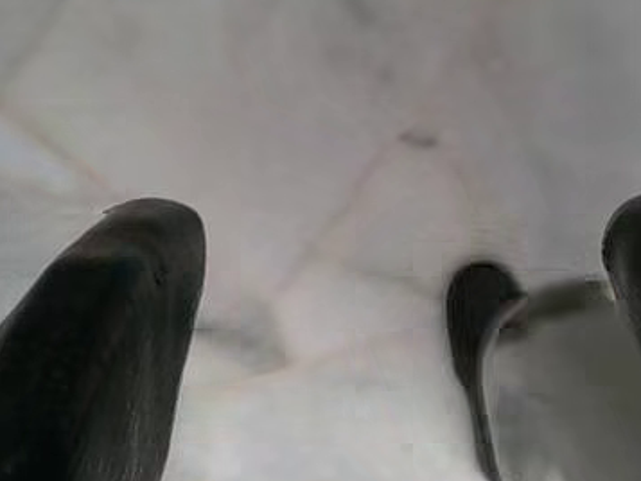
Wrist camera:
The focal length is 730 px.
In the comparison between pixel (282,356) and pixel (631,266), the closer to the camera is pixel (631,266).
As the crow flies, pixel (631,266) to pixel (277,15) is 0.587 m.
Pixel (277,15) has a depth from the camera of 0.638 m.
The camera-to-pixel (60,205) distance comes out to 0.668 m.
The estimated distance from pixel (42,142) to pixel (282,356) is 0.291 m.
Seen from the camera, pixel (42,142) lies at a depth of 0.666 m.
